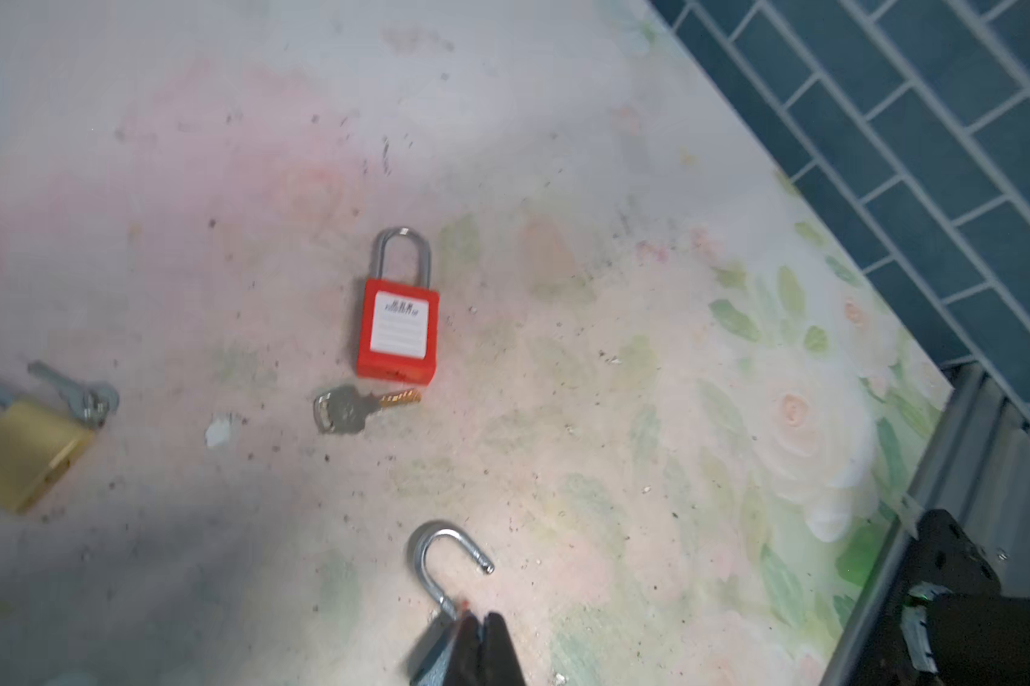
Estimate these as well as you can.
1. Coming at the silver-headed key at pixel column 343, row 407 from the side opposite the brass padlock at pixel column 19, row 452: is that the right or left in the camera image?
Right
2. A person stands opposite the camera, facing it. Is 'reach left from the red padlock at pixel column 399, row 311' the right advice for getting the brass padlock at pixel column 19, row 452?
No
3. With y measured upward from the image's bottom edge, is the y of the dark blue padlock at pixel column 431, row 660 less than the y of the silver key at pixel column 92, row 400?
Yes
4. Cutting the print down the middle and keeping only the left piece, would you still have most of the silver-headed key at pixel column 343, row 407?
Yes
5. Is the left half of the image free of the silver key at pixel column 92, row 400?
No
